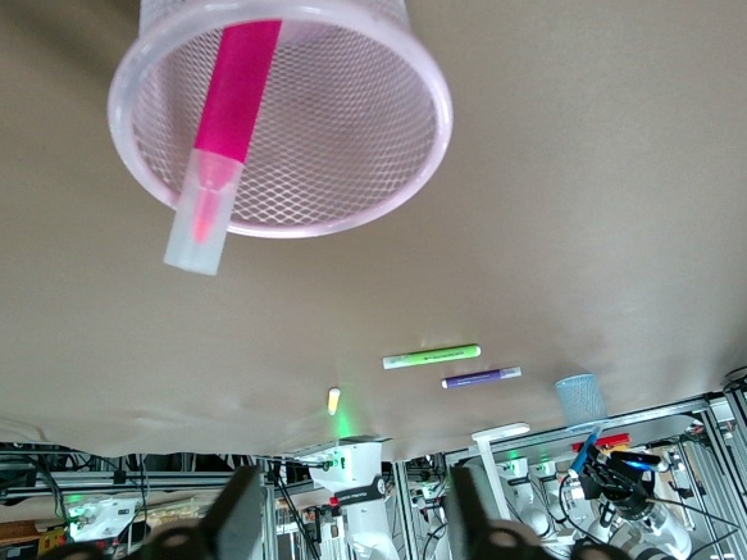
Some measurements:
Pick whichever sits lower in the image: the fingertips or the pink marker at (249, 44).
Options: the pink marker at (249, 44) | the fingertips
the fingertips
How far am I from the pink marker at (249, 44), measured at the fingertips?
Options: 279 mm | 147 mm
147 mm
